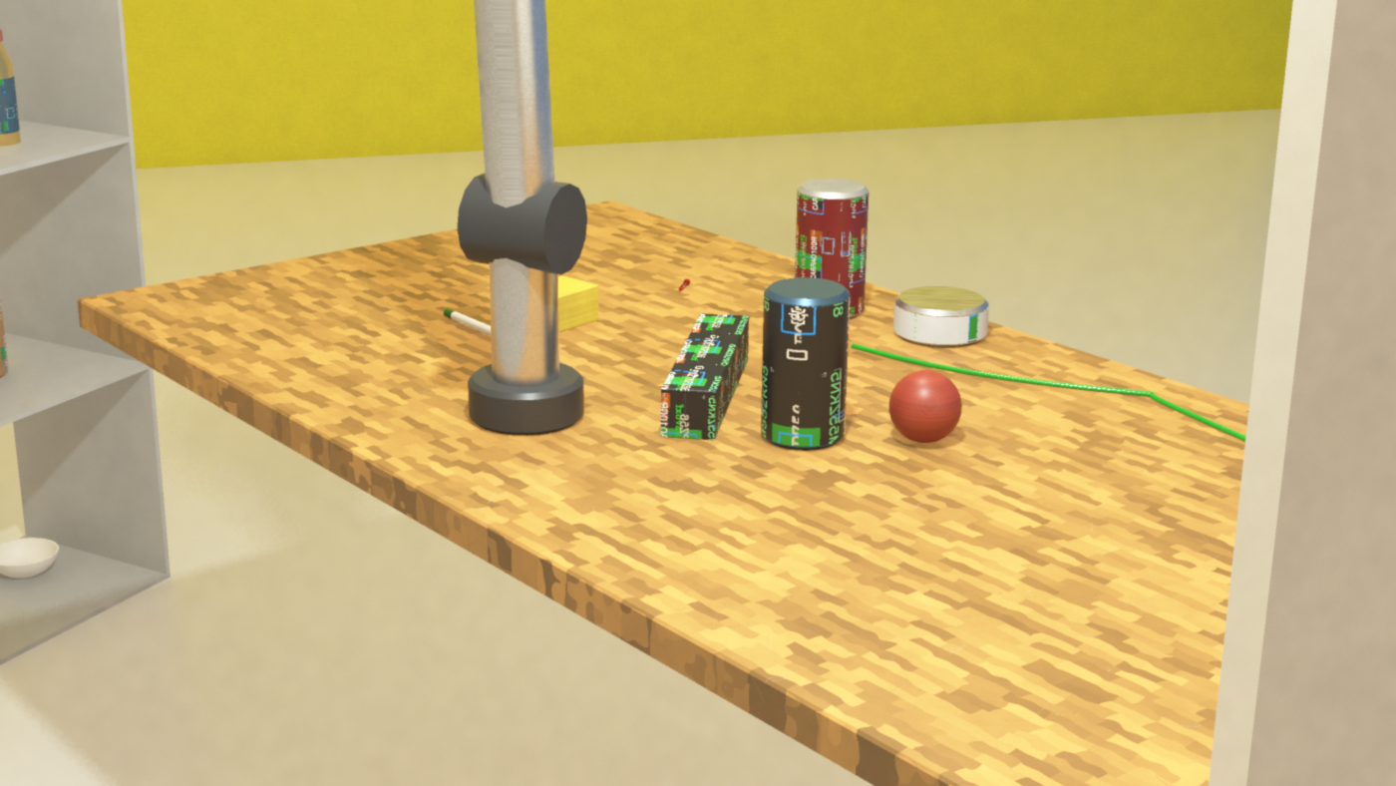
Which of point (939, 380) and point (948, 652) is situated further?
point (939, 380)

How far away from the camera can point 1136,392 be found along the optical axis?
5.491 feet

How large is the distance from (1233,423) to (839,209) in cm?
41.5

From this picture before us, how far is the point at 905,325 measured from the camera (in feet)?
5.899

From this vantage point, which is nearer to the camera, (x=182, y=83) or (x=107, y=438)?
(x=107, y=438)

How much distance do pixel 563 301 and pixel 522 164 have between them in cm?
31.7

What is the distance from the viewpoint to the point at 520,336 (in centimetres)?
156.2

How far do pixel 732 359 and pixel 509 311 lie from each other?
19.9 cm

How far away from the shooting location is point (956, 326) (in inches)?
70.12

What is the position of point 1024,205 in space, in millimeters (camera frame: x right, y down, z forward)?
(783, -448, 4813)

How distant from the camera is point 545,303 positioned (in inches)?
61.44

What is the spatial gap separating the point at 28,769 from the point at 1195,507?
1.441 m

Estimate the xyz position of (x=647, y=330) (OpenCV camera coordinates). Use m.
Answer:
(-0.046, -0.057, 1.831)

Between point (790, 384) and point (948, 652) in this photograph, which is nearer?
point (948, 652)

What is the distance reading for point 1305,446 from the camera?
86.6 centimetres

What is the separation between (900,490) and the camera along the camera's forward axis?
1474mm

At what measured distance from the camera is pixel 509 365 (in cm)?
157.2
